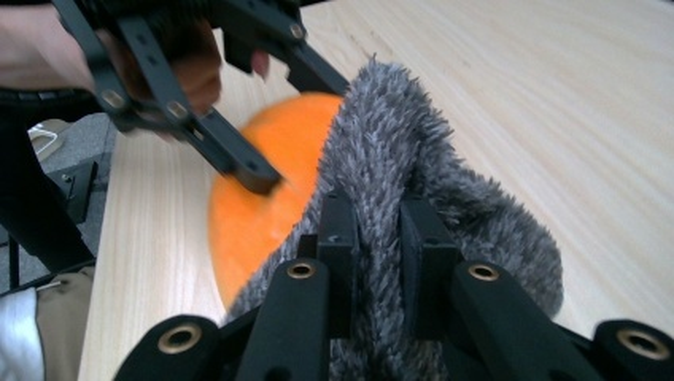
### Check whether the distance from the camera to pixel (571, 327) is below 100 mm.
No.

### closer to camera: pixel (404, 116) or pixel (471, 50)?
Pixel (404, 116).

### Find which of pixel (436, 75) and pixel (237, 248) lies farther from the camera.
Pixel (436, 75).

